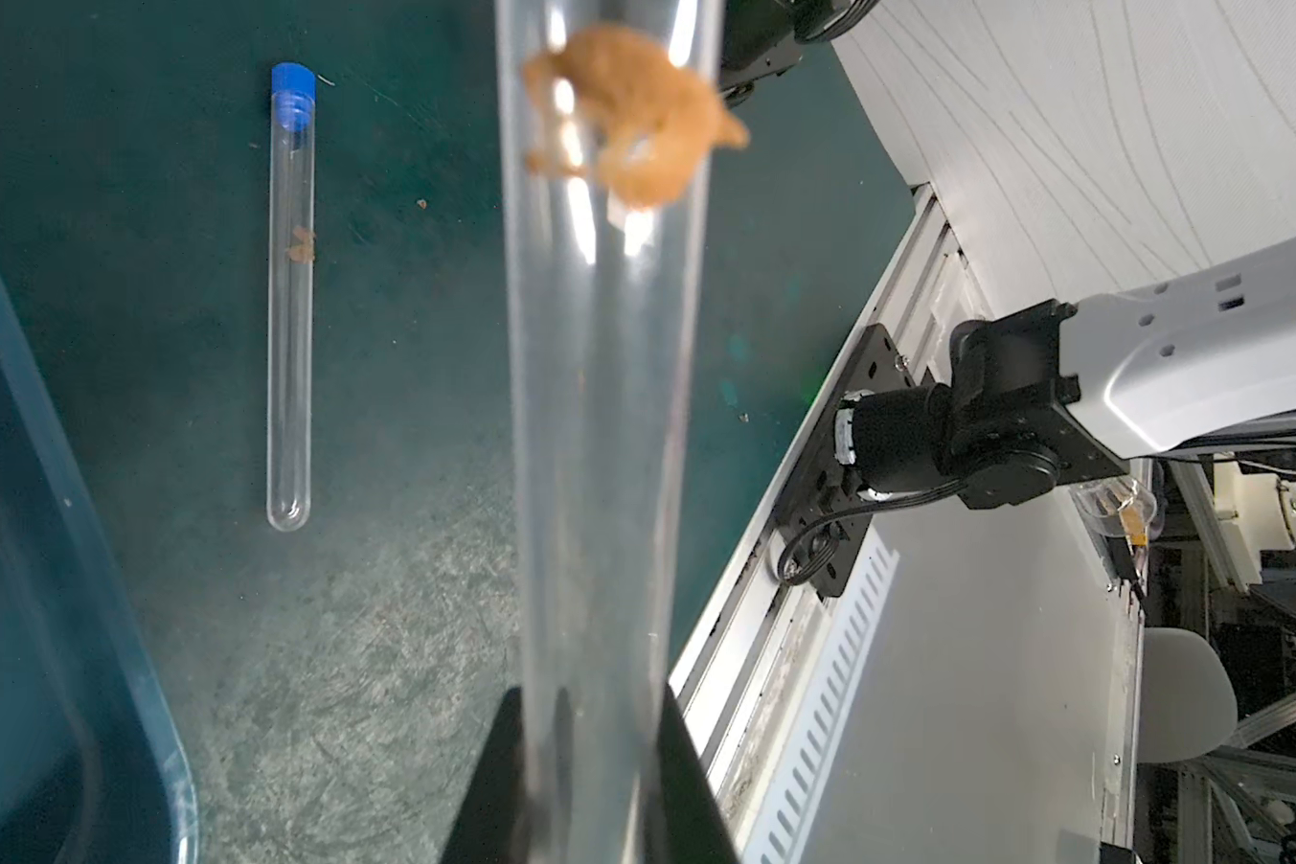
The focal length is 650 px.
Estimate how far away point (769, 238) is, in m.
0.433
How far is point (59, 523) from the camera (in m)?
0.138
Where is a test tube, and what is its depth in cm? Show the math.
Pixel: (295, 85)
Endpoints: (289, 530), (293, 63)
Size in the image = sqrt((293 - 289)^2 + (530 - 63)^2) = 467 px
Physical size: about 15.9 cm
Depth = focal length * physical size / size in the image = 650 * 15.9 / 467 = 22.1 cm
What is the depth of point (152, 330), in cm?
20.9
